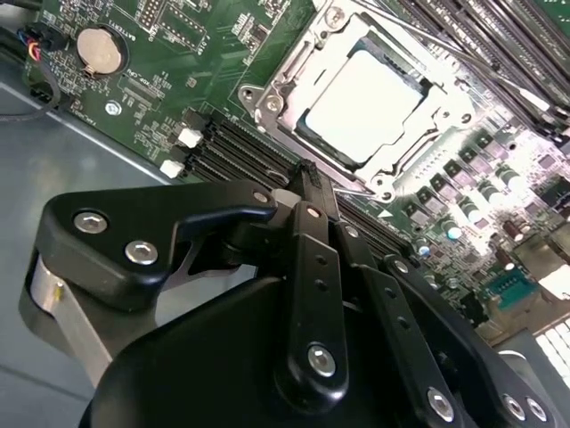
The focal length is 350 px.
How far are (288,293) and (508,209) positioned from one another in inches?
7.06

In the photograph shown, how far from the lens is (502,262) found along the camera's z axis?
0.215 m

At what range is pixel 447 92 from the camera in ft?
0.553

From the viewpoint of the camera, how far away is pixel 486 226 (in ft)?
0.693

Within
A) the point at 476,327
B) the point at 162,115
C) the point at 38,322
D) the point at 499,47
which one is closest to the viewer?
the point at 38,322

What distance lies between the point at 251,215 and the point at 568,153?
158 millimetres

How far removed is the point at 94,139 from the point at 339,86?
12.8cm

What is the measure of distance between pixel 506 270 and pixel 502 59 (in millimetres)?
136

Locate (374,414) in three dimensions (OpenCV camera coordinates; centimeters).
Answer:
(1.7, 3.9, 6.7)

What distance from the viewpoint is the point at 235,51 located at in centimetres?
16.4

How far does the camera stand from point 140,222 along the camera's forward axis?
8.2 centimetres

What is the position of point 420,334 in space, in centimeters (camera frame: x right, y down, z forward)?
(3.3, 3.0, 8.4)

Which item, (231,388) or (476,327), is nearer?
(231,388)

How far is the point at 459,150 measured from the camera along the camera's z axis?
0.186 metres

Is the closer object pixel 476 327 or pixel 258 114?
pixel 258 114

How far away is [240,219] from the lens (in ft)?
0.351

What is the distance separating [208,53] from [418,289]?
137 mm

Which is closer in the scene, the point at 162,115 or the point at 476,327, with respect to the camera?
the point at 162,115

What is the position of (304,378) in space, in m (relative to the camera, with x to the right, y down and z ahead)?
(0.003, 0.029, 0.060)

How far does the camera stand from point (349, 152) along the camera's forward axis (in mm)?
181

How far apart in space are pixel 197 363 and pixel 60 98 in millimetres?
169

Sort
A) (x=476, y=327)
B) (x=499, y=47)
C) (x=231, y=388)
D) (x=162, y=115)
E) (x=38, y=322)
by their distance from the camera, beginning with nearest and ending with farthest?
(x=231, y=388) < (x=38, y=322) < (x=499, y=47) < (x=162, y=115) < (x=476, y=327)

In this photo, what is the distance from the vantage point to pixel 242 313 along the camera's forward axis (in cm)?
7.7
